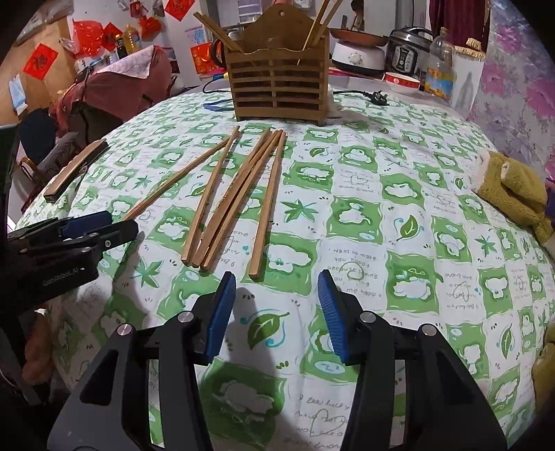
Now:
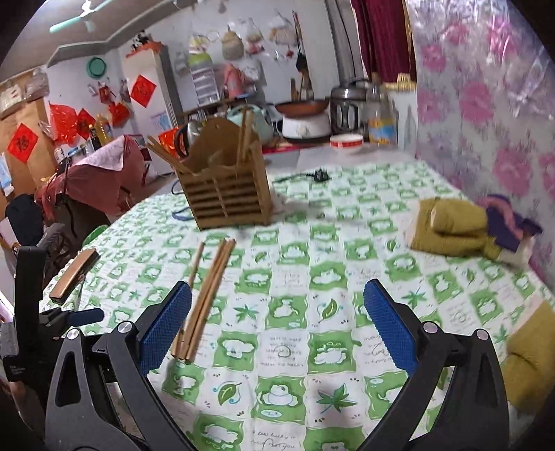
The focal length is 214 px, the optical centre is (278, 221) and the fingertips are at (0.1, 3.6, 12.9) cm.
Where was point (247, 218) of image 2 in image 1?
[300, 112]
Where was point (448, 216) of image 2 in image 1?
[519, 176]
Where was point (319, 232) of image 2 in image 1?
[384, 145]
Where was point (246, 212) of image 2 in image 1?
[300, 106]
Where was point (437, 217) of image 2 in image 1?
[510, 172]
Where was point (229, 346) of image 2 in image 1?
[273, 254]
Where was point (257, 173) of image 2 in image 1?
[325, 64]
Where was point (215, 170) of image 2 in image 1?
[275, 51]
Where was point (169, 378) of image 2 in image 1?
[172, 295]
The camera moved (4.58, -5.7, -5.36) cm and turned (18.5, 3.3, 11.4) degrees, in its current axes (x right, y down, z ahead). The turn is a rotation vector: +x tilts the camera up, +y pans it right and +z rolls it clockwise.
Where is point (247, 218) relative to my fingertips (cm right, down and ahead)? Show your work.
Match in image 1: (300, 112)
Lens distortion: too large to triangulate
Depth ≈ 37.2 cm
Right of the camera = (x - centre x) · depth / focal length = (247 - 278) · 37.2 / 214 = -5.4 cm
Down from the camera = (y - centre y) · depth / focal length = (218 - 221) · 37.2 / 214 = -0.5 cm
From the fingertips = (right, down, depth) - fingertips = (-5.4, -0.5, 37.2) - (0.1, 3.6, 12.9) = (-5.5, -4.1, 24.3) cm
Between the fingers? no
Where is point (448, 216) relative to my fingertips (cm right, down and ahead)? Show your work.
Match in image 1: (519, 176)
Lens distortion: too large to triangulate
Depth ≈ 20.6 cm
Right of the camera ≈ 21.5 cm
Down from the camera ≈ -0.7 cm
From the fingertips = (right, down, depth) - fingertips = (21.5, -0.7, 20.6) - (0.1, 3.6, 12.9) = (21.4, -4.3, 7.7) cm
Between the fingers? no
